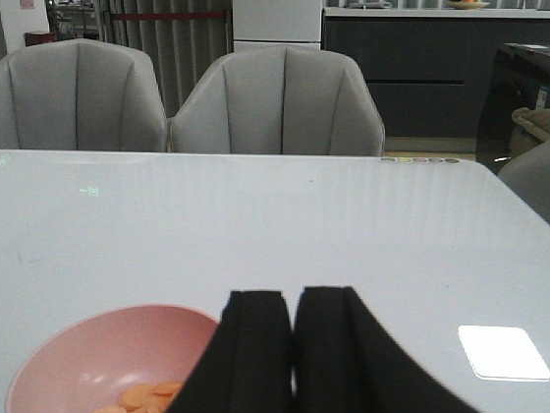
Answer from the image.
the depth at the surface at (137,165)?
830mm

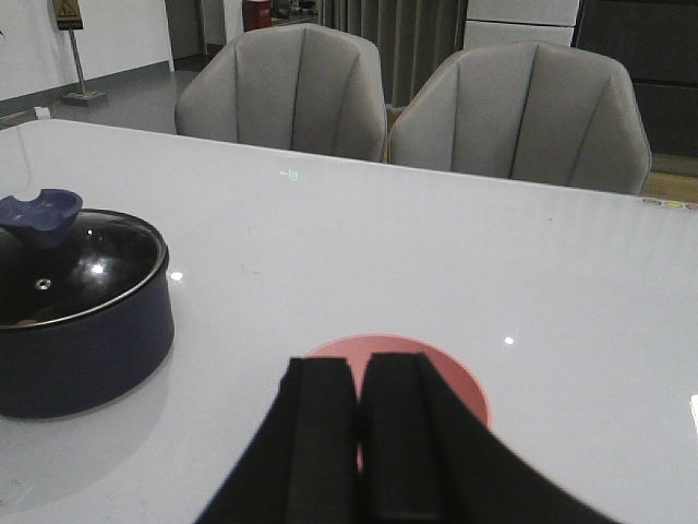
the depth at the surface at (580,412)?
423mm

